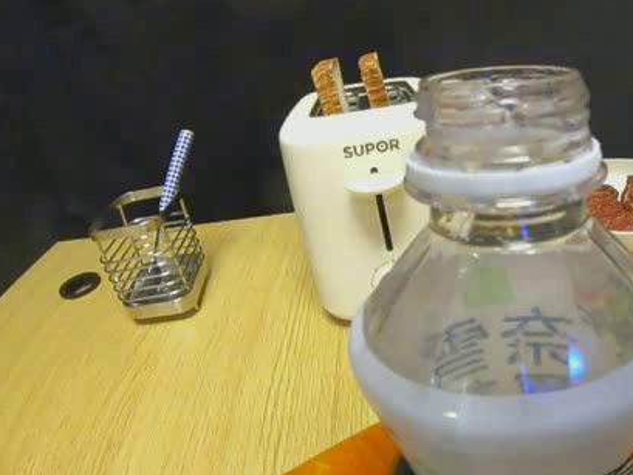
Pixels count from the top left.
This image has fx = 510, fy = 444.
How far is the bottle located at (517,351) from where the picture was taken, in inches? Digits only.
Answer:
2.8
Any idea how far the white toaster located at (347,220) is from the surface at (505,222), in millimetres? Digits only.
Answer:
233
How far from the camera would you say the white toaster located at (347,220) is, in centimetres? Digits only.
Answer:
30.8
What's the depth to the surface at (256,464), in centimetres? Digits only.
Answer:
27.2
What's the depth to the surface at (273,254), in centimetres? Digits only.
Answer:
49.0
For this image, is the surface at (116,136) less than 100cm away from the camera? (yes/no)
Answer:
yes
